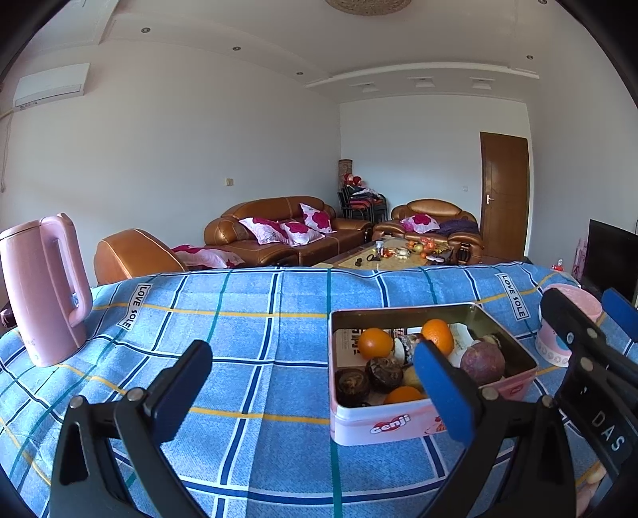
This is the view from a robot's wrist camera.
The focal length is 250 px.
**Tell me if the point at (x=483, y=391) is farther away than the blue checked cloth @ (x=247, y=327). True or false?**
false

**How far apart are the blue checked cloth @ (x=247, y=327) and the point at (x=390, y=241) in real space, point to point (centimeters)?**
My estimate is 213.6 cm.

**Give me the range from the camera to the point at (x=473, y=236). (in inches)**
Its depth is about 102.4 in.

